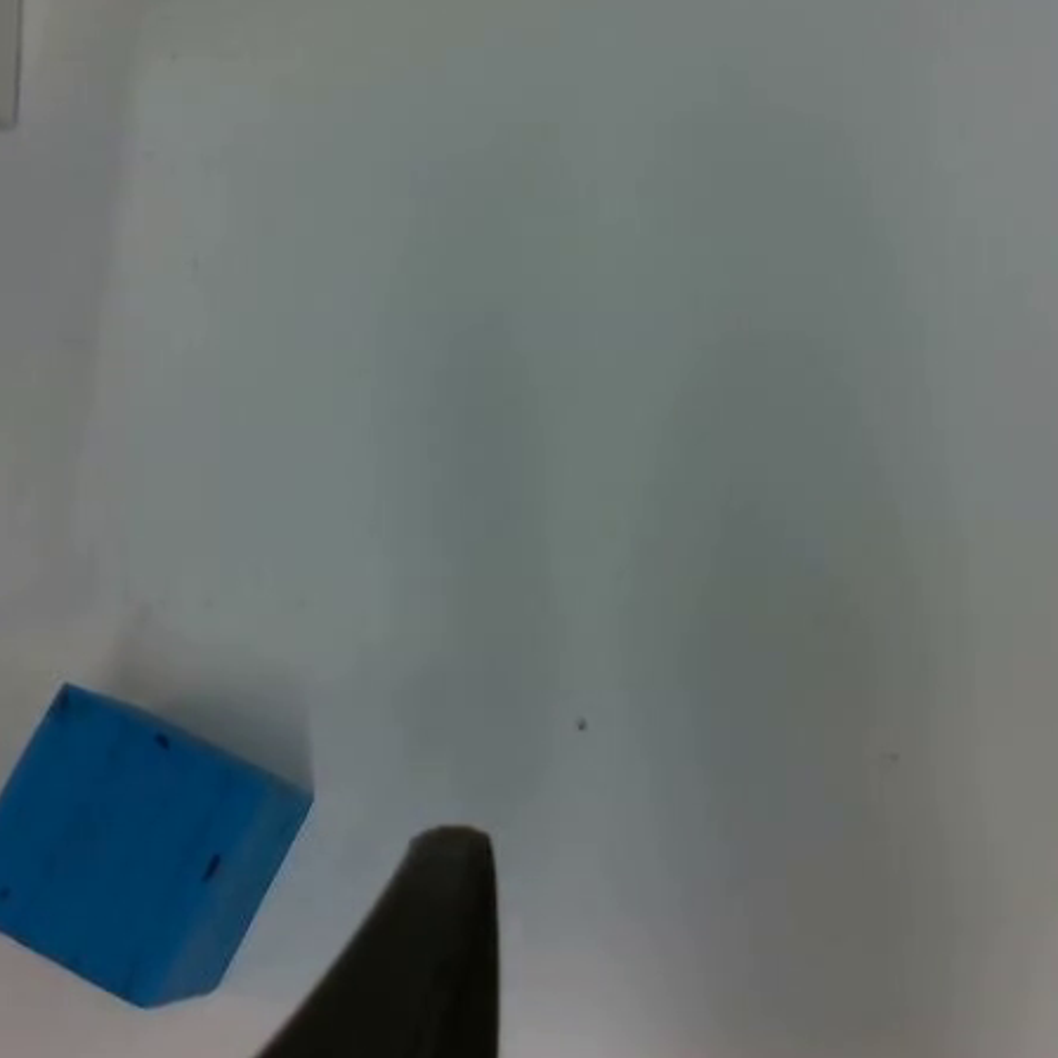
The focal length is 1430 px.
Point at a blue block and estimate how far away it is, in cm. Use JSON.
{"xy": [126, 853], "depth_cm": 29.5}
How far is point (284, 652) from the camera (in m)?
0.355
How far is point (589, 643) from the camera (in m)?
0.349
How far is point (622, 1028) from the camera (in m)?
0.327
